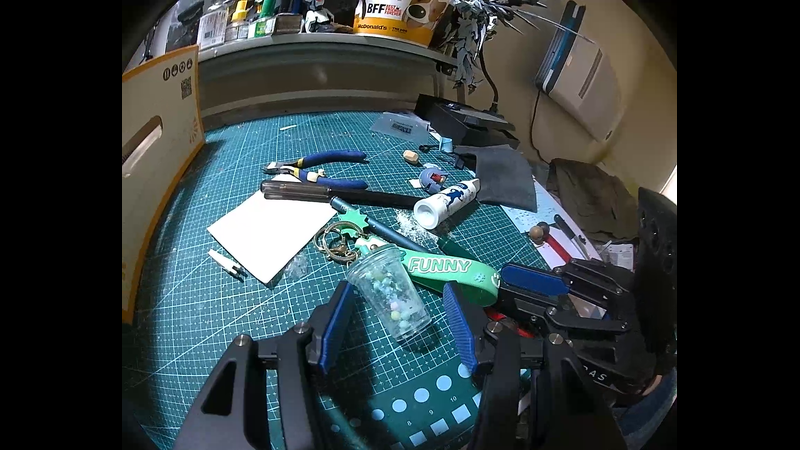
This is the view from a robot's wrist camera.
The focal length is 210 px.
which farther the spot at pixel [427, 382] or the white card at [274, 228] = white card at [274, 228]
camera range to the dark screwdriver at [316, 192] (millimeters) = 168
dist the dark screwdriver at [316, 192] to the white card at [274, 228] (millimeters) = 47
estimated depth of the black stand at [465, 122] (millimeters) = 283
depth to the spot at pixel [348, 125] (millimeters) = 288
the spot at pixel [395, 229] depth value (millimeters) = 173
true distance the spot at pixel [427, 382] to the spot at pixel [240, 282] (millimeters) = 134
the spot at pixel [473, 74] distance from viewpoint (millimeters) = 304
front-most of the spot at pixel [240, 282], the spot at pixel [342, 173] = spot at pixel [240, 282]
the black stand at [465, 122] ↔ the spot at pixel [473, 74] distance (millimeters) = 136
